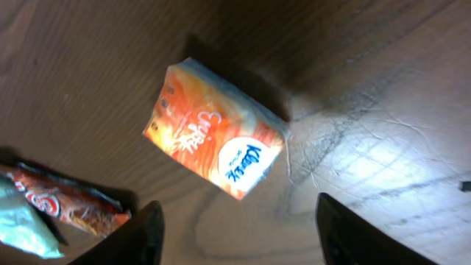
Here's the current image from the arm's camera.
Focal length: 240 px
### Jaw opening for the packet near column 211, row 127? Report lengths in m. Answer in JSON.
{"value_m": 0.069}

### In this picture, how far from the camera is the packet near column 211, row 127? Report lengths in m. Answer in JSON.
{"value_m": 0.125}

